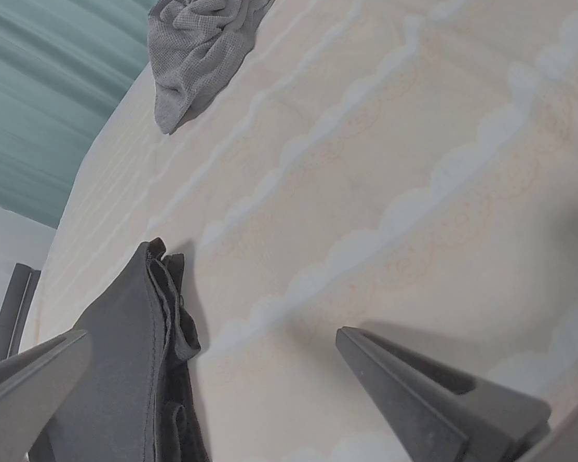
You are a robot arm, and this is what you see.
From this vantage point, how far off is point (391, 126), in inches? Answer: 5.3in
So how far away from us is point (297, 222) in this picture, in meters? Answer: 0.153m
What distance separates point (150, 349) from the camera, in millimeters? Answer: 158mm
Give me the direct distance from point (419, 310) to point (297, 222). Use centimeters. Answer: 7.6cm
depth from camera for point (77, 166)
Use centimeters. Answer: 155.1cm
